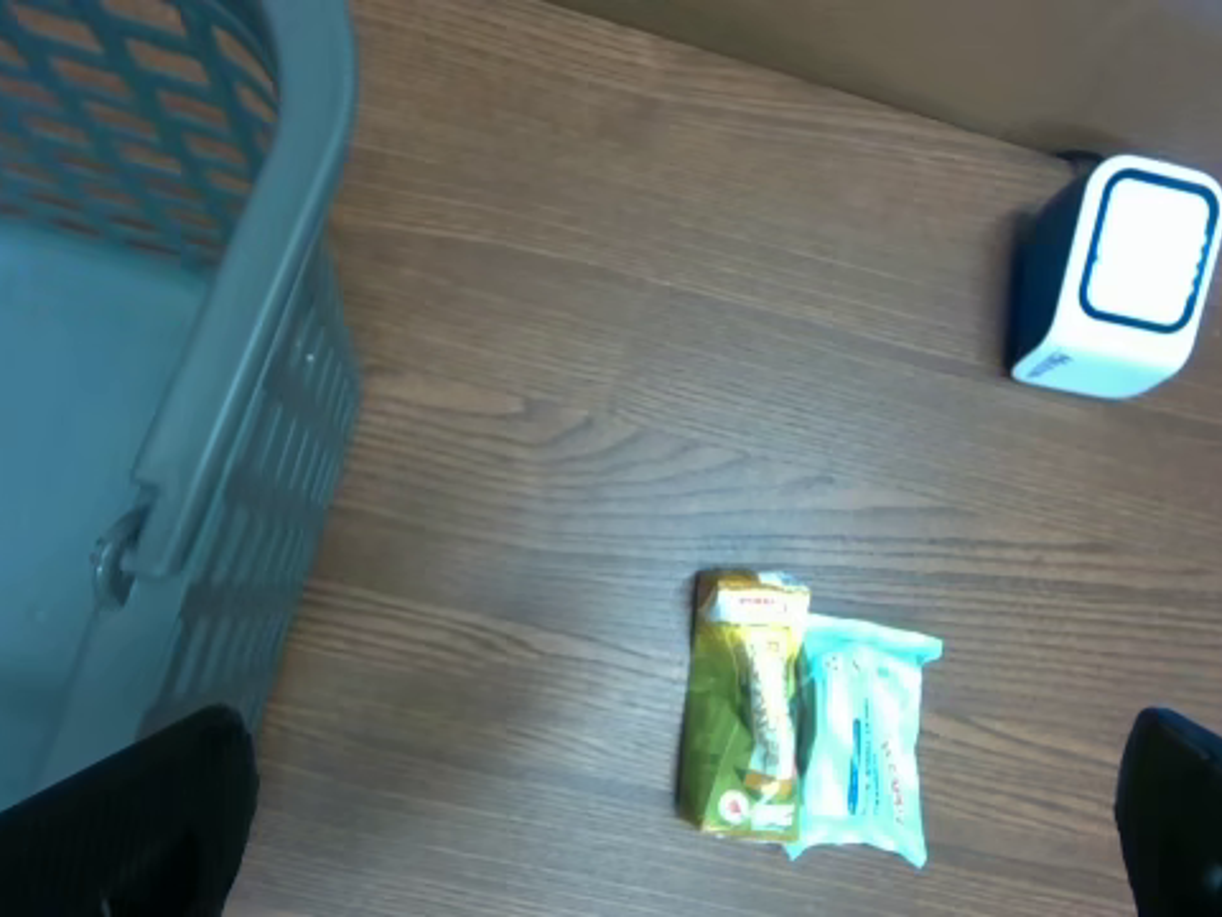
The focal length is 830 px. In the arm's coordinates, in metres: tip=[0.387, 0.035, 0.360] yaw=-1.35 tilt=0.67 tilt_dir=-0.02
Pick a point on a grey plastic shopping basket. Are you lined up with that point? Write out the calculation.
Grey plastic shopping basket: pixel (105, 378)
Going straight down, the gripper lands at: (544, 650)
Gap right in the picture: about -0.230 m
Gap up in the picture: about 0.136 m
Picture right, in the arm's axes = (cos(yaw), sin(yaw)) = (cos(-1.35), sin(-1.35)) = (0.219, -0.976)
Picture up, in the arm's axes = (-sin(yaw), cos(yaw)) = (0.976, 0.219)
Move = gap right * picture right + gap up * picture up = -0.230 * (0.219, -0.976) + 0.136 * (0.976, 0.219) = (0.082, 0.254) m
New position = tip + move = (0.387, 0.035) + (0.082, 0.254) = (0.469, 0.289) m
Length of the move = sqrt(0.082^2 + 0.254^2) = 0.267 m
Lined up (within 0.02 m)? 0.267 >= 0.02, so no
